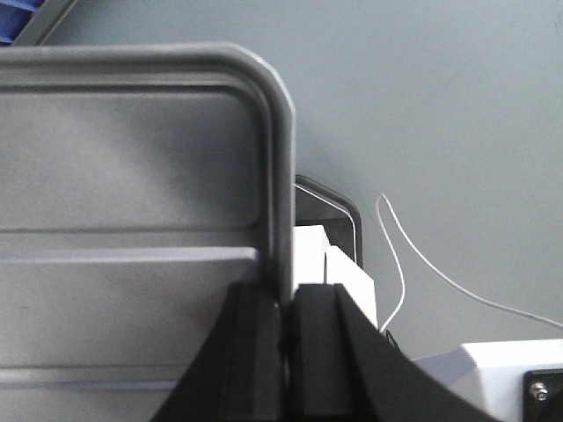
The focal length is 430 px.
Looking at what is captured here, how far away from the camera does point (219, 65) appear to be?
0.326ft

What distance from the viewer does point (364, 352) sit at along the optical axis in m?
0.080

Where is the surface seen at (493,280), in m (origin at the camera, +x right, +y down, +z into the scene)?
(0.521, 0.210, 1.084)

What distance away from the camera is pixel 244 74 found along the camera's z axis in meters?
0.101

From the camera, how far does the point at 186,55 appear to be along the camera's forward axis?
0.098m

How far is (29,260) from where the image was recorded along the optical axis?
0.124 meters

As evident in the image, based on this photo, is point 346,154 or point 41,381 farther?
point 346,154

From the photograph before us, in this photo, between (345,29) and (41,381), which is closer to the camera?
(41,381)

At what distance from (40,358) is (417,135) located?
3.116 ft

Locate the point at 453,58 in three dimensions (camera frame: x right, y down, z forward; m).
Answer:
(0.361, -0.293, 0.926)

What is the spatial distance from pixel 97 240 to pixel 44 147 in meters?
0.029

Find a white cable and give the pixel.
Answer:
(425, 259)

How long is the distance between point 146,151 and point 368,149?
0.931 m

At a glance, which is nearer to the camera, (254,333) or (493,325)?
(254,333)

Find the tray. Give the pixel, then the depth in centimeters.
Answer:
(131,176), 11.5 centimeters

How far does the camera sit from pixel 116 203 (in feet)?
0.388

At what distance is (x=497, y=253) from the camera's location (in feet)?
3.490

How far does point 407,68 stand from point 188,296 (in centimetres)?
92.4

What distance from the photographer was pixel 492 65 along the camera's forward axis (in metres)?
0.925
